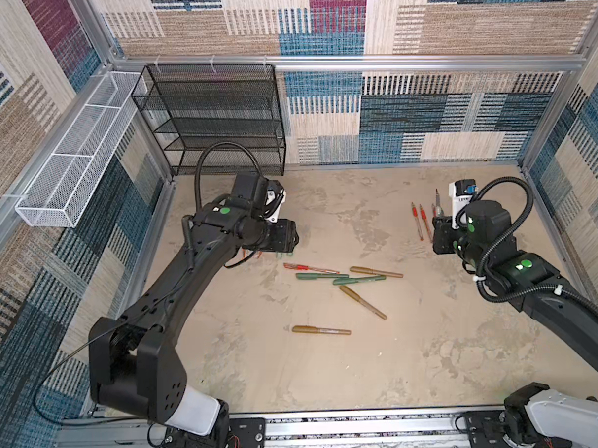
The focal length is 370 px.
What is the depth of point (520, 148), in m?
1.23
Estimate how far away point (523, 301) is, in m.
0.55
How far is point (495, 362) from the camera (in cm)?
84.1
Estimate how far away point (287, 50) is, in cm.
95.5
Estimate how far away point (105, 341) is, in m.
0.42
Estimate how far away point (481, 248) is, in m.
0.63
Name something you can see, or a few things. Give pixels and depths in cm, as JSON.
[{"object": "black wire mesh shelf", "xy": [206, 118], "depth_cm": 111.7}, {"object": "white wire mesh basket", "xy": [53, 196], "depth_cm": 71.0}, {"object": "brown pen diagonal", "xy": [359, 299], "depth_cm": 92.8}]
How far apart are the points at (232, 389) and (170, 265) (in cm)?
43.8
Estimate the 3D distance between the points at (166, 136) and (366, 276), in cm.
74.6
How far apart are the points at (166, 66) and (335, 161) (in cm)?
56.9
